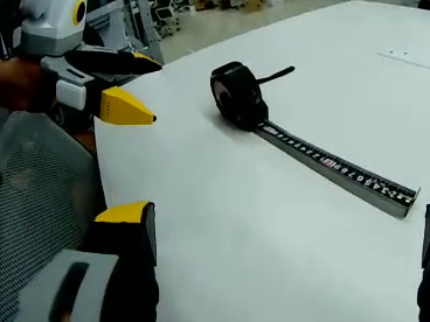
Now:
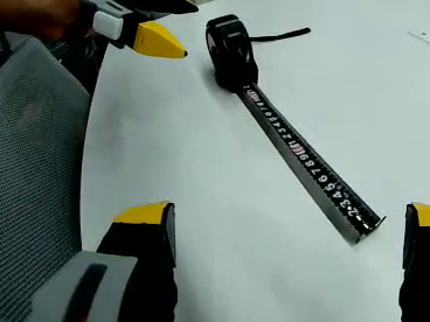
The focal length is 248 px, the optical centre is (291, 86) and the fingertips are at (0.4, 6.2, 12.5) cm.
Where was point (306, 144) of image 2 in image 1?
[334, 156]
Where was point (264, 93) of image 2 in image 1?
[279, 126]
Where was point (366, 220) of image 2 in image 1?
[407, 196]
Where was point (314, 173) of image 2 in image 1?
[352, 176]
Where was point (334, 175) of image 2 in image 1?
[368, 173]
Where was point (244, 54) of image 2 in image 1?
[256, 94]
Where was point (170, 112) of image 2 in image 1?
[189, 161]
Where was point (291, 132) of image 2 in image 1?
[317, 151]
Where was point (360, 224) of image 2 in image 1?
[402, 200]
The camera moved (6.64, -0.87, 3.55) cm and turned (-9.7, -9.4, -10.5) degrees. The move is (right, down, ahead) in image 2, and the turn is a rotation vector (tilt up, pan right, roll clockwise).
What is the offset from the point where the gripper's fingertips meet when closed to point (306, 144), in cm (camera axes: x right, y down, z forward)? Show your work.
In image 1: (334, 156)
Lens distortion: small
Corrected for the turn = (334, 156) rotated by (9.7, 9.4, 10.5) degrees = (365, 125)
Parallax in x = 365 - 306 = 59 px
Pixels from centre = 365 - 291 = 74 px
Depth = (focal length * move right - pixels from centre * move ahead) / parallax = (248 * 6.64 - 74 * 3.55) / 59 = (1646.72 - 262.7) / 59 = 1384.02 / 59 = 23.5 cm
Right of the camera = (x - centre x) * depth / focal length = (306 - 291) * 23.5 / 248 = 1.4 cm
Down from the camera = (y - centre y) * depth / focal length = (144 - 86) * 23.5 / 248 = 5.5 cm
From the fingertips = (right, down, depth) - fingertips = (1.4, 5.5, 23.5) - (0.4, 6.2, 12.5) = (1.0, -0.7, 11.0) cm
Between the fingers? no
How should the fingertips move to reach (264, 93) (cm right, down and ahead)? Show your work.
In image 1: (279, 126)
Lens distortion: small
Corrected for the turn = (279, 126) rotated by (9.7, 9.4, 10.5) degrees = (316, 85)
Parallax in x = 316 - 264 = 52 px
Pixels from centre = 316 - 291 = 25 px
Depth = (focal length * move right - pixels from centre * move ahead) / parallax = (248 * 6.64 - 25 * 3.55) / 52 = (1646.72 - 88.75) / 52 = 1557.97 / 52 = 30.0 cm
Right of the camera = (x - centre x) * depth / focal length = (264 - 291) * 30.0 / 248 = -3.3 cm
Down from the camera = (y - centre y) * depth / focal length = (93 - 86) * 30.0 / 248 = 0.8 cm
From the fingertips = (right, down, depth) - fingertips = (-3.3, 0.8, 30.0) - (0.4, 6.2, 12.5) = (-3.7, -5.4, 17.5) cm
Between the fingers? no
